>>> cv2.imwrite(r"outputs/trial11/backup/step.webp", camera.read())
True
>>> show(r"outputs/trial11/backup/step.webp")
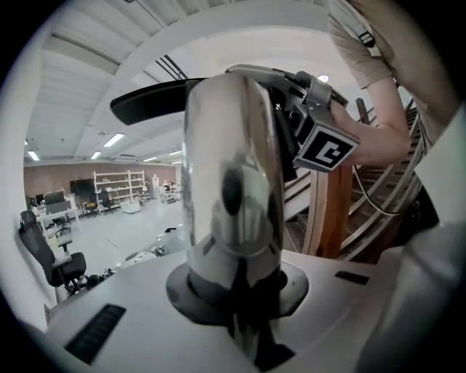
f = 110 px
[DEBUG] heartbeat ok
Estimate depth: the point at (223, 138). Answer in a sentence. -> The depth is 6.0 centimeters.
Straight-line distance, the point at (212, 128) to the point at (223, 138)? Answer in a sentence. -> The distance is about 1.0 centimeters.
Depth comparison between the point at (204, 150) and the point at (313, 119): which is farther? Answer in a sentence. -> The point at (313, 119) is deeper.
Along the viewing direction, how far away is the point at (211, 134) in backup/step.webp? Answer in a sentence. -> It's about 6.1 centimeters away.
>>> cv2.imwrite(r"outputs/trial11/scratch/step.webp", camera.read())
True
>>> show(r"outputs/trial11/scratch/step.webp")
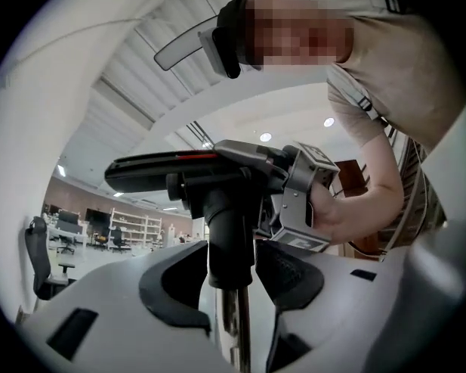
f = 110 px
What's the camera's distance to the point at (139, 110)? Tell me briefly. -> Roughly 125.3 centimeters.
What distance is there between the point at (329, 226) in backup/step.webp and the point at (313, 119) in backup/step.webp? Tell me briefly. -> Looks like 54.0 centimeters.
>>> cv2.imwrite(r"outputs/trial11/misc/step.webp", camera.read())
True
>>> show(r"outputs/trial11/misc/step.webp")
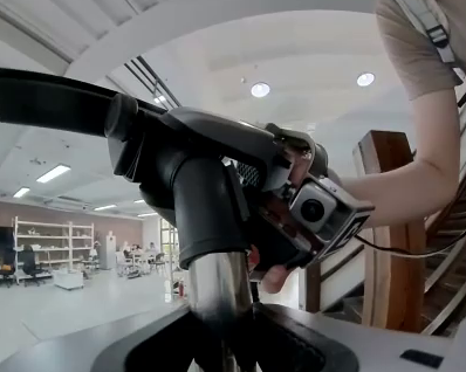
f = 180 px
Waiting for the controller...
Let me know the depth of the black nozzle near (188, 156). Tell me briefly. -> Roughly 10.4 centimeters from the viewpoint.
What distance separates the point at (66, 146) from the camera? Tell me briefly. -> Close to 231.4 centimeters.
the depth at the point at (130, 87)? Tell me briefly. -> Close to 180.2 centimeters.
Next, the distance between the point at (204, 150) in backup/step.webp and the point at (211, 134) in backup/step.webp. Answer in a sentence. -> They're about 1.1 centimeters apart.
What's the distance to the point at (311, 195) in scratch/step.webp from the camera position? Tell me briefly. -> Somewhere near 12.4 centimeters.
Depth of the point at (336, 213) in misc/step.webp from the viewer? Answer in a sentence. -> It's 11.6 centimeters away.
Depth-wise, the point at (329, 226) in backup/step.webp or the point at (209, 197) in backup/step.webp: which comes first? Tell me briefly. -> The point at (209, 197) in backup/step.webp.
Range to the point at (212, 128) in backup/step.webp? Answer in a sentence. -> It's about 6.1 centimeters away.
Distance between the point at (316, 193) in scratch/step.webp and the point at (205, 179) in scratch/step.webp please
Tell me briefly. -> ~13.3 centimeters
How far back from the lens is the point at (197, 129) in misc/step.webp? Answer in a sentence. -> It's about 10.0 centimeters away.
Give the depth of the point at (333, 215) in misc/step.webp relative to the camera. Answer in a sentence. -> I'd estimate 11.8 centimeters.
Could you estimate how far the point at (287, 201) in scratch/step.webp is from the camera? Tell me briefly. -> About 12.1 centimeters from the camera.
